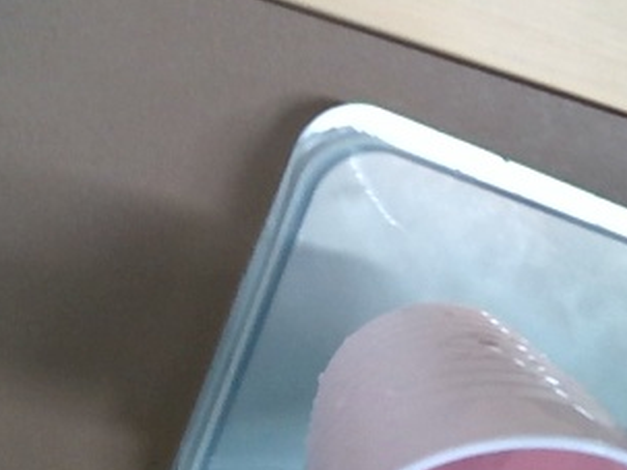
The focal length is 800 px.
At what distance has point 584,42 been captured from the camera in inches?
10.02

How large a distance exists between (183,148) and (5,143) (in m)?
0.054

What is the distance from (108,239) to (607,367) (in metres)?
0.169

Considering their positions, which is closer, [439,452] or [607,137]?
[439,452]

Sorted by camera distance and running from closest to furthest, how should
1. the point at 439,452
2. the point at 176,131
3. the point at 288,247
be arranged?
the point at 439,452 < the point at 288,247 < the point at 176,131

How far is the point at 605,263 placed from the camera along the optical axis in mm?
249

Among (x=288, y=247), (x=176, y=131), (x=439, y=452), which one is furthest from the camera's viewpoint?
(x=176, y=131)

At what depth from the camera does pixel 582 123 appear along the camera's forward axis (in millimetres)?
275

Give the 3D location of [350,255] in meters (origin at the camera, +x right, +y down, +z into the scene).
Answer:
(0.011, 0.006, 0.237)

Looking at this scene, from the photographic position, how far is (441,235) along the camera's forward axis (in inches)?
9.41

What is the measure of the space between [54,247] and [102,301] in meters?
0.023

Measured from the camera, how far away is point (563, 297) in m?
0.249

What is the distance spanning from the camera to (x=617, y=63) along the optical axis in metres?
0.258

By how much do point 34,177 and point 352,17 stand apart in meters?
0.111

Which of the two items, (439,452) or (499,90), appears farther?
(499,90)

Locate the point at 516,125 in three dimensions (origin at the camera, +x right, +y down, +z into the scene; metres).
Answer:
(0.069, -0.037, 0.272)

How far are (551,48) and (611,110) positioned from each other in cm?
3.2

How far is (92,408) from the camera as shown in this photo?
279 millimetres

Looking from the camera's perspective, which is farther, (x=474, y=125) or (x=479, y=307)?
(x=474, y=125)

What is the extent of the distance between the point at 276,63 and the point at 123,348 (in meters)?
0.109

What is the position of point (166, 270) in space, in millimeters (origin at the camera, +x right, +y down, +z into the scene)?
(-49, 12, 270)

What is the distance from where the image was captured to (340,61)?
259 millimetres

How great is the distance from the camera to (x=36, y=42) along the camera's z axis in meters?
0.247
